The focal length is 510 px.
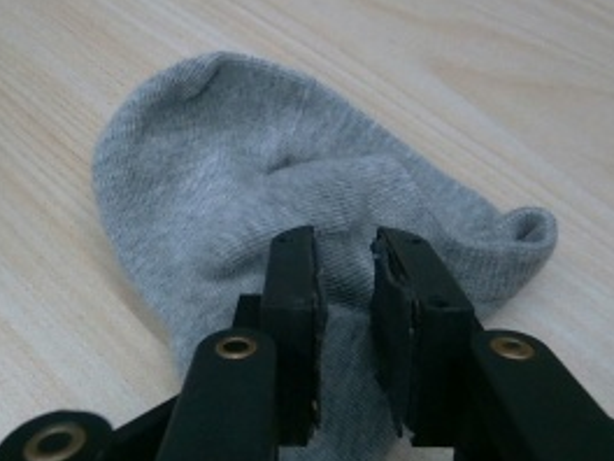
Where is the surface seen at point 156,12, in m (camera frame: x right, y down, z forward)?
(-0.050, -0.073, 0.170)

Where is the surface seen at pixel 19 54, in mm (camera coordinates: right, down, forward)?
(-92, -56, 161)

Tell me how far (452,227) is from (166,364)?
0.070 meters

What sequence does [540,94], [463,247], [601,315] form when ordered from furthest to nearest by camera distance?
1. [540,94]
2. [601,315]
3. [463,247]

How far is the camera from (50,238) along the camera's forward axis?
130mm

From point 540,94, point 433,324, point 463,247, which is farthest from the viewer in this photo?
point 540,94

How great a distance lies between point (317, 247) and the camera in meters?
0.093

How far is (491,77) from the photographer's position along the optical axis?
156mm

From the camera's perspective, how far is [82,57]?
0.526 ft

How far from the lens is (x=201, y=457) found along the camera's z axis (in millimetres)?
50

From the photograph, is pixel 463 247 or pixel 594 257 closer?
pixel 463 247

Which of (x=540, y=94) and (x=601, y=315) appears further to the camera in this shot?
(x=540, y=94)

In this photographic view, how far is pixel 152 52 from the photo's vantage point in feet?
0.528

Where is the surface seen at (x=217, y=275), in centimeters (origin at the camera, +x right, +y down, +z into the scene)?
(-1.7, 0.9, 9.7)

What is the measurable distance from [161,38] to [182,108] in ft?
0.232

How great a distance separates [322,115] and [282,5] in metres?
0.075

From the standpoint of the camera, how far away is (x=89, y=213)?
134 millimetres

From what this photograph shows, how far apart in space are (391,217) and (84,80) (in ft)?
0.364

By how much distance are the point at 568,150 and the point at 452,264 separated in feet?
0.233

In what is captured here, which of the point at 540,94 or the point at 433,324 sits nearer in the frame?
the point at 433,324

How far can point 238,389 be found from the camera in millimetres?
59

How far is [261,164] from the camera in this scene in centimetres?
11.1

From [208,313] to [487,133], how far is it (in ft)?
0.320
